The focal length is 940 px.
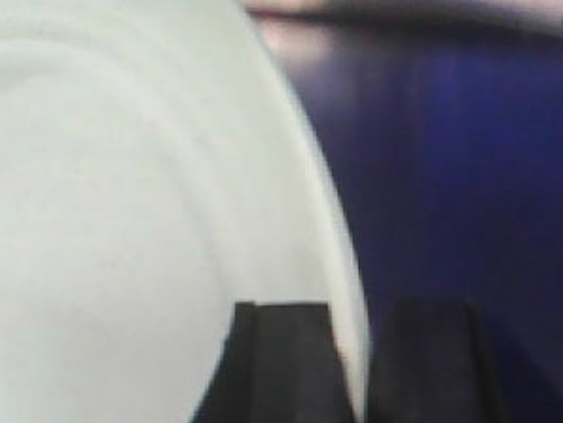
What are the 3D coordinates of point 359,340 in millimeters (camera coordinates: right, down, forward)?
(9, 14, 106)

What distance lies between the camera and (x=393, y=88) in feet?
1.608

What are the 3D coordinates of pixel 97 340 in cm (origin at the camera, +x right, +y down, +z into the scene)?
(-3.0, 2.1, 16.2)

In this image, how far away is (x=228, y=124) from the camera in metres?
0.140

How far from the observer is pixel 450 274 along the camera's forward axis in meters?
0.411

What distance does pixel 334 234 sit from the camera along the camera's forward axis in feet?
0.375

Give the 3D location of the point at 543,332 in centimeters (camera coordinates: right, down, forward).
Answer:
(10.7, 5.0, 38.5)

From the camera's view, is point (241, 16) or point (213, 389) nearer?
point (213, 389)

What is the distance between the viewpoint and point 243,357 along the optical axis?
0.104 m

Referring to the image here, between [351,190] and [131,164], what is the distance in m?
0.298

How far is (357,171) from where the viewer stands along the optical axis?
1.510 ft

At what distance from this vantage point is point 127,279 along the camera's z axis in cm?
15.9

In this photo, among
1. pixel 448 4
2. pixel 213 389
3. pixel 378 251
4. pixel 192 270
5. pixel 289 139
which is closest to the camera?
pixel 213 389

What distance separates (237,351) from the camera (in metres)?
0.105

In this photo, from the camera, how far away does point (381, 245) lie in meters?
0.428

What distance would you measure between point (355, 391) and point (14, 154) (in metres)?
0.096

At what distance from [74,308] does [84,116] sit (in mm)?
32

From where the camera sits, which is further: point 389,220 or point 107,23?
point 389,220

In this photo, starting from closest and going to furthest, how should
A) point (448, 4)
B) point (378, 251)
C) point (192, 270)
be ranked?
1. point (192, 270)
2. point (378, 251)
3. point (448, 4)

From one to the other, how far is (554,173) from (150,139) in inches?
12.42

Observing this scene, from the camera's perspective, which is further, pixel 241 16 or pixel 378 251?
pixel 378 251
